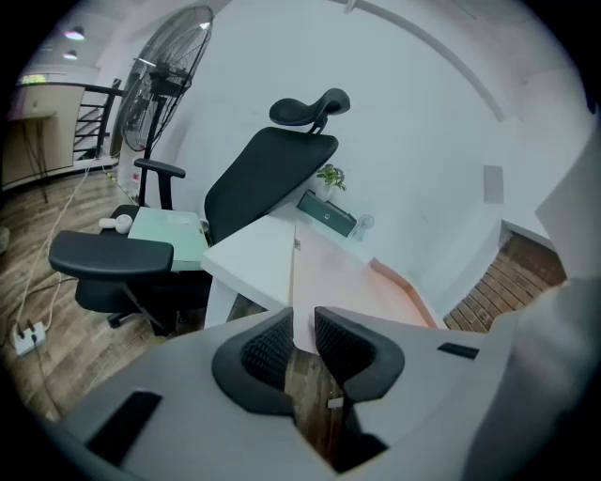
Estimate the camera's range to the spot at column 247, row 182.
Along the camera's viewing axis, the spot at column 247, row 182 is 407 millimeters out.

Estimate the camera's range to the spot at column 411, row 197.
Along the camera's viewing axis, the spot at column 411, row 197 is 594 millimeters out.

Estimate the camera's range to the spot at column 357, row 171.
Along the camera's viewing axis, the spot at column 357, row 171 is 598 millimeters out.

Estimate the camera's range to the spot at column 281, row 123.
Along the camera's viewing axis, the spot at column 281, row 123 is 424 millimeters out.

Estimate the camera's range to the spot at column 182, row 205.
Along the camera's viewing axis, the spot at column 182, row 205 is 781 millimeters out.

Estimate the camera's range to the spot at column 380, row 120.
Along the camera's viewing axis, the spot at column 380, row 120 is 493 millimeters out.

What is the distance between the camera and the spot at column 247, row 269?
The estimated depth of the spot at column 247, row 269 from the camera is 163 millimeters.

